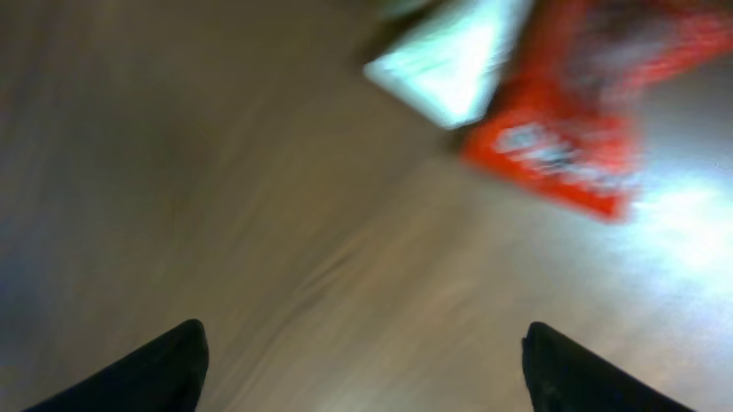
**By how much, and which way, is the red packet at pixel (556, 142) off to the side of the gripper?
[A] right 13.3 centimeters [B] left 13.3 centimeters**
[A]

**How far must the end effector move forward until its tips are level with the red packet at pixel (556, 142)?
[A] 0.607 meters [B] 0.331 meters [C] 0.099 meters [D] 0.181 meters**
[D]

